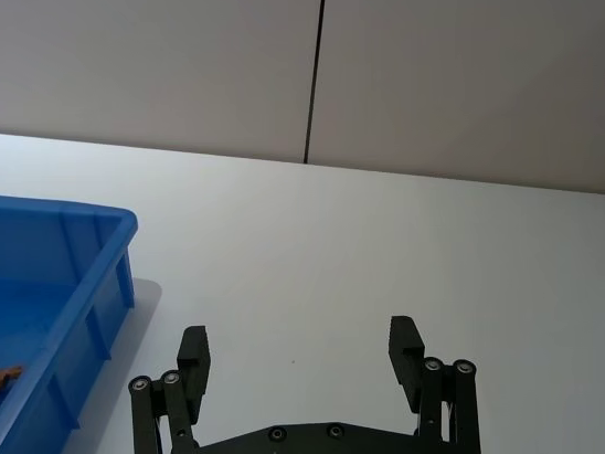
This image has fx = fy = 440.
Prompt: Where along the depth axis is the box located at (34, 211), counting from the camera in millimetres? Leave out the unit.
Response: 288

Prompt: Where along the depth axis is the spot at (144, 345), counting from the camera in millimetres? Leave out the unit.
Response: 290

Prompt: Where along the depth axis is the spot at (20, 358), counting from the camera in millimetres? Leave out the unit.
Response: 271

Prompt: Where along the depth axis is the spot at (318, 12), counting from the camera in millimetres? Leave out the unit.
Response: 439

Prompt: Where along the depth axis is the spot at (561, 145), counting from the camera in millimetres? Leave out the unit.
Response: 510

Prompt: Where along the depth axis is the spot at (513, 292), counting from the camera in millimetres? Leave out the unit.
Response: 372

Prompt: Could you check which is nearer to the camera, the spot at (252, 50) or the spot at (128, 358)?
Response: spot at (128, 358)

